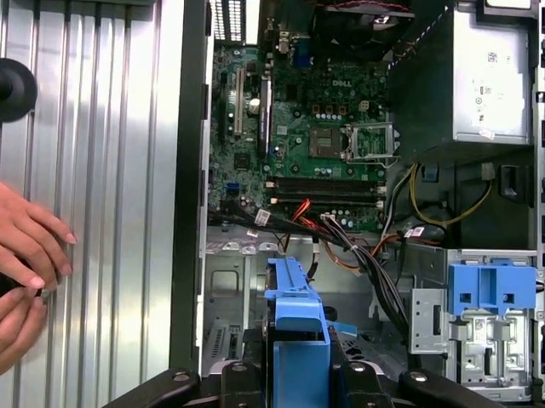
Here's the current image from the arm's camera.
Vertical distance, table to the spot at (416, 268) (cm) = 9.7
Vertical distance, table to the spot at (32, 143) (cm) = 0.0
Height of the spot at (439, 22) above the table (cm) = 12.3
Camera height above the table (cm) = 46.1
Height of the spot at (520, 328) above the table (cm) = 15.3
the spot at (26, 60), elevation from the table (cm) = 0.0
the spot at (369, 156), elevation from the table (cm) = 2.6
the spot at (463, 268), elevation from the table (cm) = 16.6
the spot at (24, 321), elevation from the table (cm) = 4.5
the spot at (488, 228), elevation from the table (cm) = 7.5
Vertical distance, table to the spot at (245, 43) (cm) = 1.9
